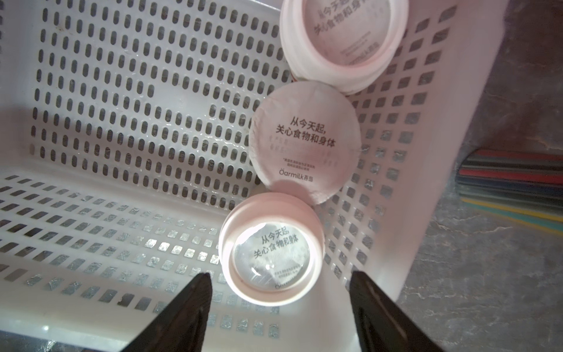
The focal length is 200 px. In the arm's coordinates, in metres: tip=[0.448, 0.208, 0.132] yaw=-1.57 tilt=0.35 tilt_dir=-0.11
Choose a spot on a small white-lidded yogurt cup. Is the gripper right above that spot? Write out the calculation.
Small white-lidded yogurt cup: at (270, 236)
Spot straight below the gripper: (276, 241)
Gap right in the picture ≈ -0.004 m
Gap up in the picture ≈ 0.003 m
Picture right, in the arm's axes = (cos(yaw), sin(yaw)) = (cos(-1.57), sin(-1.57)) = (0.001, -1.000)
Picture up, in the arm's axes = (-sin(yaw), cos(yaw)) = (1.000, 0.001)
Move = gap right · picture right + gap up · picture up = -0.004 · (0.001, -1.000) + 0.003 · (1.000, 0.001) = (0.003, 0.004) m
Target = tip + move = (0.448, 0.208) + (0.003, 0.004) = (0.451, 0.212) m
Length of the move = √(0.003² + 0.004²) = 0.005 m
Lined up (within 0.02 m)? 0.005 < 0.02, so yes
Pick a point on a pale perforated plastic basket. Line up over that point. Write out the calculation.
Pale perforated plastic basket: at (135, 84)
Spot straight below the gripper: (276, 241)
Gap right in the picture ≈ -0.127 m
Gap up in the picture ≈ 0.113 m
Picture right, in the arm's axes = (cos(yaw), sin(yaw)) = (cos(-1.57), sin(-1.57)) = (0.001, -1.000)
Picture up, in the arm's axes = (-sin(yaw), cos(yaw)) = (1.000, 0.001)
Move = gap right · picture right + gap up · picture up = -0.127 · (0.001, -1.000) + 0.113 · (1.000, 0.001) = (0.113, 0.127) m
Target = tip + move = (0.448, 0.208) + (0.113, 0.127) = (0.561, 0.335) m
Length of the move = √(0.113² + 0.127²) = 0.170 m
Lined up before moving (within 0.02 m)? 0.170 ≥ 0.02, so no
